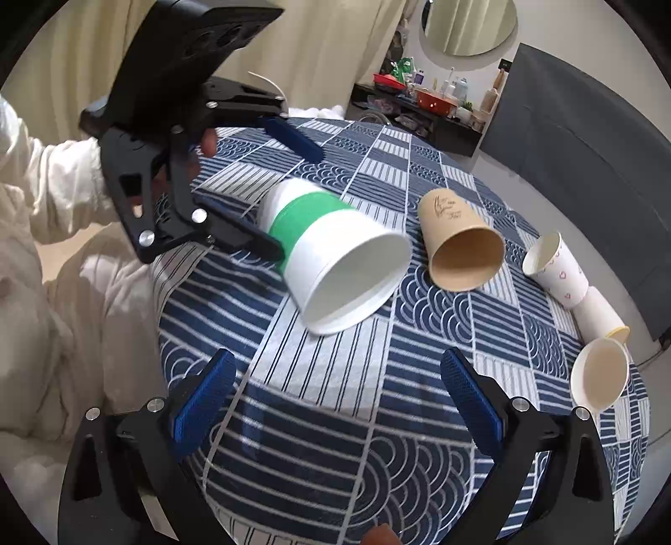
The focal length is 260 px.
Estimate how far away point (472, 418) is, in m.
0.077
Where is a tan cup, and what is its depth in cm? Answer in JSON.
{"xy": [466, 252], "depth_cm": 22.7}
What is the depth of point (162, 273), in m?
0.156
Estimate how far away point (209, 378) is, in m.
0.083
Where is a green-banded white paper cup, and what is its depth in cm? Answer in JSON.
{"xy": [322, 267], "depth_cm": 11.6}
